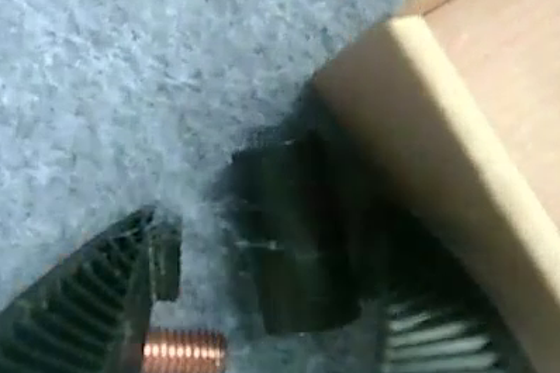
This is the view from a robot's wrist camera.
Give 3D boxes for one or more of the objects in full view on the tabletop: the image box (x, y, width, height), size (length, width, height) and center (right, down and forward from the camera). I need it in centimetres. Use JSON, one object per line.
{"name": "black cylinder", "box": [232, 134, 128, 201], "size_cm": [3.3, 1.8, 1.6], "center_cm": [0.2, 0.8, 12.2]}

